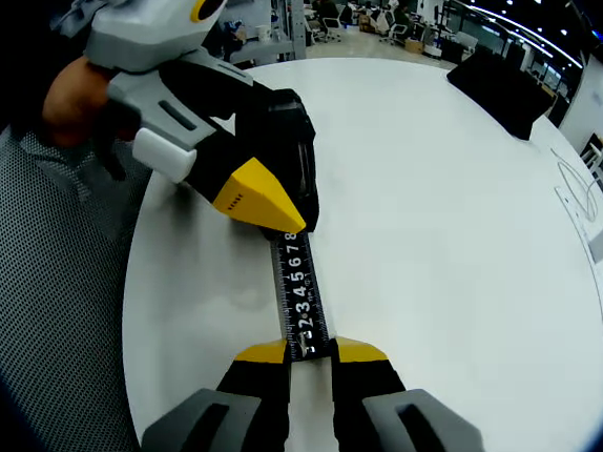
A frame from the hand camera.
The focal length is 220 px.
Say the depth of the short blade at pixel (296, 283).
A: 3.3 in
B: 2.1 in
C: 1.3 in
D: 5.1 in
Answer: D: 5.1 in
Say the depth of point (435, 220).
A: 6.3 in
B: 28.3 in
C: 13.3 in
Answer: A: 6.3 in
Say the depth of point (430, 134).
A: 8.8 in
B: 34.0 in
C: 17.3 in
D: 4.5 in
Answer: A: 8.8 in
Say the depth of point (339, 86).
A: 20.6 in
B: 11.7 in
C: 36.4 in
Answer: B: 11.7 in
Say the depth of point (430, 304).
A: 2.3 in
B: 4.9 in
Answer: B: 4.9 in
Say the depth of point (327, 164).
A: 13.2 in
B: 4.7 in
C: 7.8 in
Answer: C: 7.8 in
Distance from camera to point (348, 283): does it exceed 9 in?
A: Yes
B: No
Answer: B: No
Range to point (163, 376)?
A: 2.4 in
B: 0.7 in
C: 4.3 in
D: 1.3 in
Answer: C: 4.3 in
